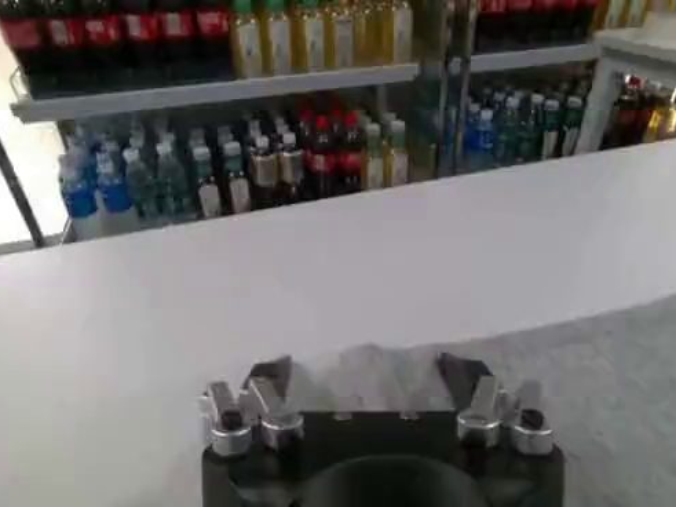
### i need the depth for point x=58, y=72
934 mm

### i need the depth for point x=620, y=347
234 mm

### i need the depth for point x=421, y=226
341 mm

